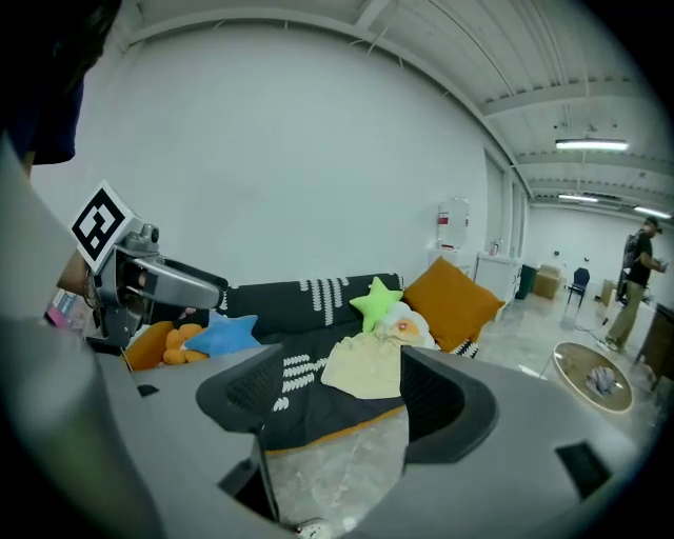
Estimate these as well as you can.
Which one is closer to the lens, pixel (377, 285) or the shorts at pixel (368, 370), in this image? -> The shorts at pixel (368, 370) is closer to the camera.
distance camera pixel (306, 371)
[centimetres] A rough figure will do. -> It's 60 cm away.
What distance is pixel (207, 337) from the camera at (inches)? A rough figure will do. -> Its depth is about 22 in.
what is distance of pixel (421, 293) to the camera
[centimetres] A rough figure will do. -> The camera is 93 cm from pixel (421, 293).
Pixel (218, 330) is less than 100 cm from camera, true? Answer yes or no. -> Yes
